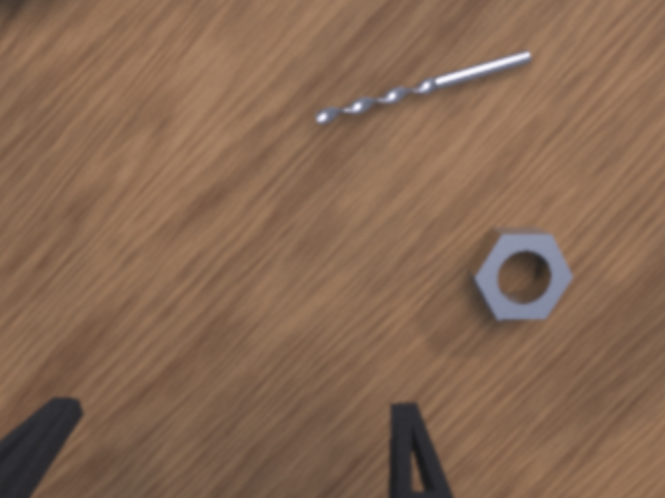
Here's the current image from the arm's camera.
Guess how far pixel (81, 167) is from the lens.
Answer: The depth is 17.6 cm.
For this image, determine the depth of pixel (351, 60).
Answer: Its depth is about 16.8 cm.
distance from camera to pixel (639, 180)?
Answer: It's about 17.3 cm away.
